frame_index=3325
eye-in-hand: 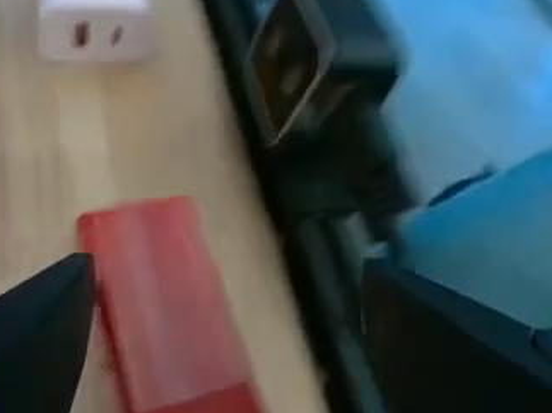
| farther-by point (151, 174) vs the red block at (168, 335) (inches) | 3.0 |
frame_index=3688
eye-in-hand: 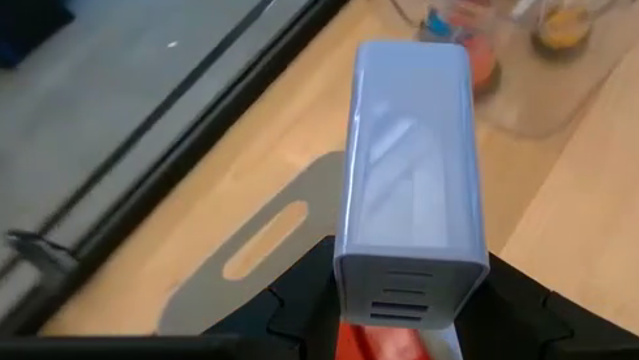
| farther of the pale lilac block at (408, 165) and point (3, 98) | point (3, 98) |
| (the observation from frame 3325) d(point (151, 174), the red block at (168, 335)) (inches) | 3.5 |
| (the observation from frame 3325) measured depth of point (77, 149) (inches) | 7.1 |
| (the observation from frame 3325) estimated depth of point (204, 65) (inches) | 8.8 |
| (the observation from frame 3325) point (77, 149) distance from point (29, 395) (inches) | 4.9 |
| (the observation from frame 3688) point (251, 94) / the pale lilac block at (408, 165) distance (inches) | 12.3 |
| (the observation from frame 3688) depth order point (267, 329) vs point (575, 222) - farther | point (575, 222) |
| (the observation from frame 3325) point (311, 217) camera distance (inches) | 7.4 |
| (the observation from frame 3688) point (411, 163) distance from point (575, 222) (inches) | 8.3 |
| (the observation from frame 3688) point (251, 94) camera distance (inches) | 14.7 |
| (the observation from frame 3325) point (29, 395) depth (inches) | 2.8 |
